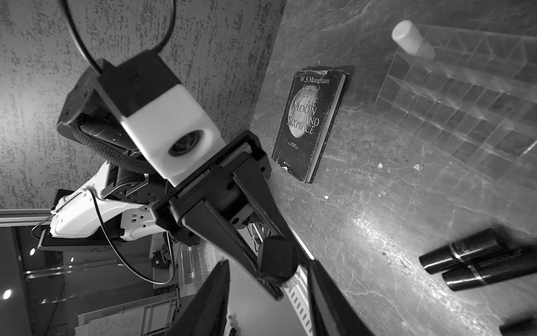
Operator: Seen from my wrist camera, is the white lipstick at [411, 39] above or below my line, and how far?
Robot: Up 10.9 cm
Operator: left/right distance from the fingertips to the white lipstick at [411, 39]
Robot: Right 15.4 cm
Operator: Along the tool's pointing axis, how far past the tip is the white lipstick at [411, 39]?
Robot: Roughly 17.1 cm
